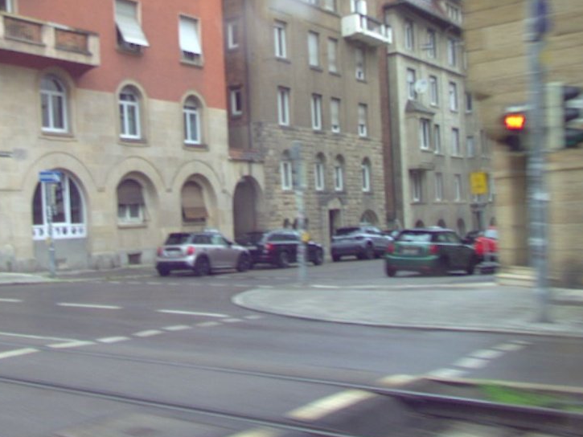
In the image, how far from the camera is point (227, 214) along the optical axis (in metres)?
36.2

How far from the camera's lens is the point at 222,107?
36.3 meters

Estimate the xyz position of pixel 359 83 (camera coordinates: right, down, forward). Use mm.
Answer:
(3736, -7661, 49319)

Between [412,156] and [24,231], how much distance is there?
3417 cm

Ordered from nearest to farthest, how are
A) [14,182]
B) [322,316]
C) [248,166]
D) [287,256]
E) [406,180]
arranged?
[322,316] → [14,182] → [287,256] → [248,166] → [406,180]

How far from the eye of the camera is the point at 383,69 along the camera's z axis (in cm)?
5484

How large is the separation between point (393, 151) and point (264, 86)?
16.9 m

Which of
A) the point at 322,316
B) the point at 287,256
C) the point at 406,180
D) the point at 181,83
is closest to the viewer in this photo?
the point at 322,316

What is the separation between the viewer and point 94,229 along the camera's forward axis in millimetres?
28356

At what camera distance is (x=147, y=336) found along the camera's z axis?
10712mm

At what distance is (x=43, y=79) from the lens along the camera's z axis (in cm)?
2676

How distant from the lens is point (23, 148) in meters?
25.5

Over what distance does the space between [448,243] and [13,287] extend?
41.6 feet

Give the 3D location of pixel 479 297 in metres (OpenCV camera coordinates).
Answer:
(3.11, 1.33, 14.83)

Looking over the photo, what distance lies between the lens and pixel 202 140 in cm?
3501

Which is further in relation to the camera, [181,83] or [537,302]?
[181,83]

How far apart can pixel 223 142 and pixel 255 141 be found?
11.1 ft

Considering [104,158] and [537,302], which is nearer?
[537,302]

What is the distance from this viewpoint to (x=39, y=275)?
25.6m

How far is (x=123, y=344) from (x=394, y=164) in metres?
45.6

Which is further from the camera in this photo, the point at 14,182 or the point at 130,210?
the point at 130,210

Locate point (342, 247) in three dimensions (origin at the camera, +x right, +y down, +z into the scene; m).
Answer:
(2.10, 1.27, 37.35)

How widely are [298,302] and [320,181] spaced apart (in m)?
30.0
